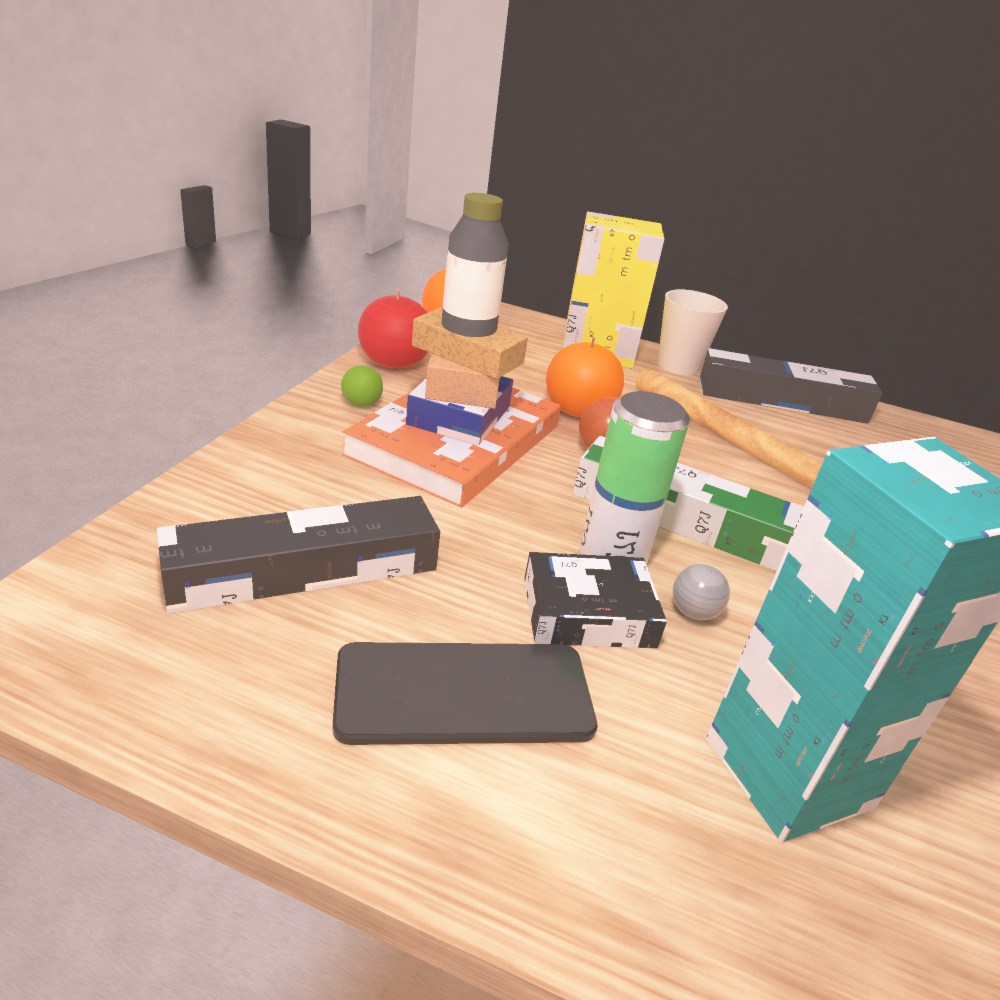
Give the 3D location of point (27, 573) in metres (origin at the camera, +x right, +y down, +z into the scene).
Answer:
(-0.311, 0.048, 0.516)

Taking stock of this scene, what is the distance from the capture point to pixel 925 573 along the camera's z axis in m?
0.320

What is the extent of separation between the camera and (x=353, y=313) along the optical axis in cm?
277.6

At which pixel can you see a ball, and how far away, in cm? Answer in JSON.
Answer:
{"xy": [701, 592], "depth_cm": 53.9}

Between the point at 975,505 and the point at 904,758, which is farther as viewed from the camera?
the point at 904,758

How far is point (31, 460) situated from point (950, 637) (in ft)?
6.409

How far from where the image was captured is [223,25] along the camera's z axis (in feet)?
9.485

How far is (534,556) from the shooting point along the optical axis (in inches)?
21.92

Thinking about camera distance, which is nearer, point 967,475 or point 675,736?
point 967,475

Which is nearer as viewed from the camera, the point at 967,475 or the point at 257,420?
the point at 967,475

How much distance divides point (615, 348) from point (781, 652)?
0.562 m

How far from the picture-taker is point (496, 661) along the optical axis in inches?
19.44

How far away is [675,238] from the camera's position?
3.506 ft

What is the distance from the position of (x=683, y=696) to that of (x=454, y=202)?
3.537 meters

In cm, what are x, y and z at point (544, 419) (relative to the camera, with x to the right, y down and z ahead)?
(4.2, -7.6, 73.7)

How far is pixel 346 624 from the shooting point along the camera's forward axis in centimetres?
51.5

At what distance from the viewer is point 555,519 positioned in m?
0.645

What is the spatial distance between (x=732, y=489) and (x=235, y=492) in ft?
1.313
